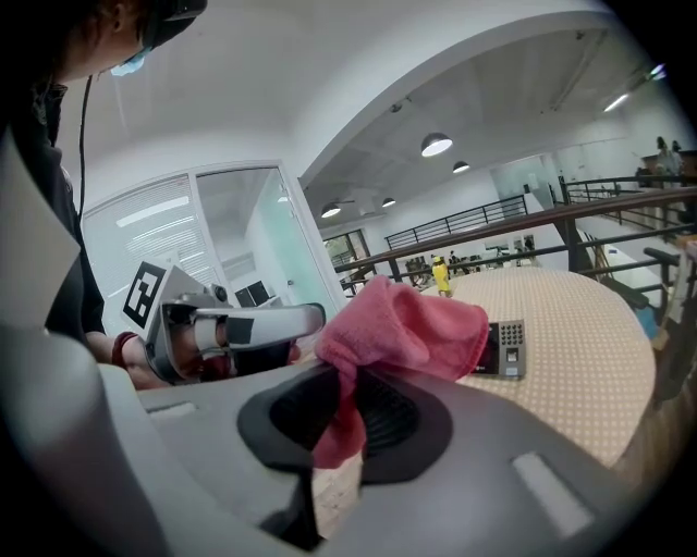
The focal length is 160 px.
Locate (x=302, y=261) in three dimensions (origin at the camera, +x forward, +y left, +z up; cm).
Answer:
(216.1, 65.3, 19.8)

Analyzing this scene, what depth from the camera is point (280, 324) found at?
132mm

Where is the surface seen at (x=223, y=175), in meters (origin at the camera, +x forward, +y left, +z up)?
(1.370, 1.388, 1.104)

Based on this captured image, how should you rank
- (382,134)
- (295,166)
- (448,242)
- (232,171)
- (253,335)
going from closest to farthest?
(253,335) → (448,242) → (232,171) → (295,166) → (382,134)

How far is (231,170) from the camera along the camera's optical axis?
1.385 metres

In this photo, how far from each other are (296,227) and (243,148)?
120.2cm

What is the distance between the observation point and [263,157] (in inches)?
63.52

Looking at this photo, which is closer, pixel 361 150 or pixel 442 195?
pixel 361 150

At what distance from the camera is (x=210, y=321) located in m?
0.116

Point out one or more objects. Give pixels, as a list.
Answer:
- bench (595, 316)

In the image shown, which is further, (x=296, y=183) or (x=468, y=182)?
(x=468, y=182)

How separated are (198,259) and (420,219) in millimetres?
8068

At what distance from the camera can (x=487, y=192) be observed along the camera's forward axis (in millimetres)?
5072

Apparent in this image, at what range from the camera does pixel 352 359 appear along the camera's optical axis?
9.8 centimetres

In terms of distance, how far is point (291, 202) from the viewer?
186.9 centimetres

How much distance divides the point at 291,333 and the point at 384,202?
24.044 feet

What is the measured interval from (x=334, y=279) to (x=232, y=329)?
2005 mm

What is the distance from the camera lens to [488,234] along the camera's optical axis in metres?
0.920
